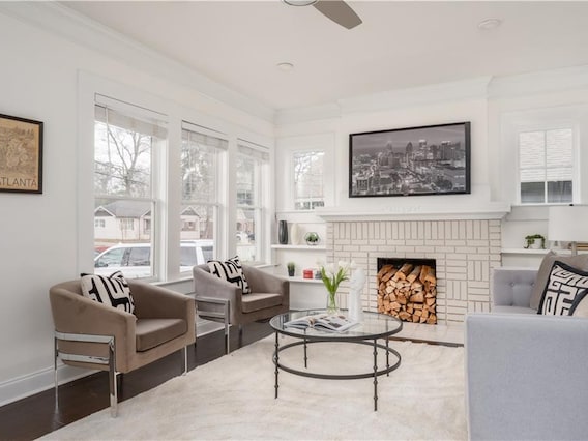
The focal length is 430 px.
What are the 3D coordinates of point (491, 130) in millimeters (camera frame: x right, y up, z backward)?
(2170, 986, -4756)

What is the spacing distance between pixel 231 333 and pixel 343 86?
2.94 meters

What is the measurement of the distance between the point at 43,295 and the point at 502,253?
4254 mm

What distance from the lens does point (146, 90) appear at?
384 centimetres

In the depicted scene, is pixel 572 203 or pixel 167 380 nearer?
pixel 167 380

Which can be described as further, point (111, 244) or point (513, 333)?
point (111, 244)

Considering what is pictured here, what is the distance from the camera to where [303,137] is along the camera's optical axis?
227 inches

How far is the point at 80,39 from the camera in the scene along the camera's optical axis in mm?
3223

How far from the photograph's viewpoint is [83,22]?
3.18 m

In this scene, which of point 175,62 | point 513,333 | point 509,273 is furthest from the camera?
point 175,62

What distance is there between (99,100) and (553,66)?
14.0 feet

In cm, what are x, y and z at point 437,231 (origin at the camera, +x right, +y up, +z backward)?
(160, -12, -481)

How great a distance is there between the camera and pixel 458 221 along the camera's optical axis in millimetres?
4713

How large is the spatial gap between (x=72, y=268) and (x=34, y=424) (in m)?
1.12

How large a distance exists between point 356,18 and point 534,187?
3.08 m

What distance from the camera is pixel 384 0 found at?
2.97 meters

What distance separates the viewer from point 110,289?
292 centimetres

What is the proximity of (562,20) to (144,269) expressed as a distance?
403cm

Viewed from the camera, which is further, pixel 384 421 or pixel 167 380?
pixel 167 380

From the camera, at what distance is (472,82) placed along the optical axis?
4.63m

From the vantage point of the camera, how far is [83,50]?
10.7 feet

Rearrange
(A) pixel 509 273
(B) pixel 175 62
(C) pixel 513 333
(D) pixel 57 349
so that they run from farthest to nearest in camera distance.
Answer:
(B) pixel 175 62 → (A) pixel 509 273 → (D) pixel 57 349 → (C) pixel 513 333

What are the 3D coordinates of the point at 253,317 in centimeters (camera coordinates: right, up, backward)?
(-37, -88, -392)
